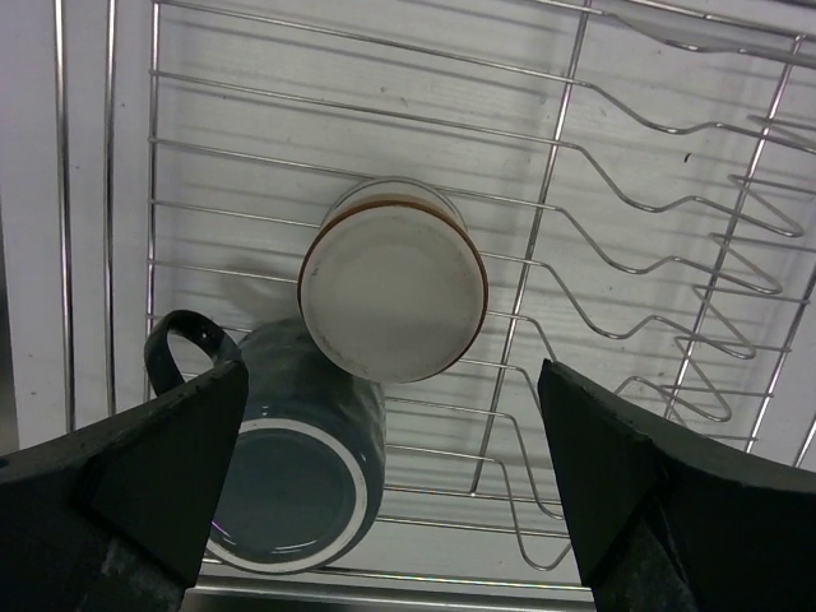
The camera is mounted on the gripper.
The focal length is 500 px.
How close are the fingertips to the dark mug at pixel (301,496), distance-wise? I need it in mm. 77
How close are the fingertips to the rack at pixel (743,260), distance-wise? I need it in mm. 263
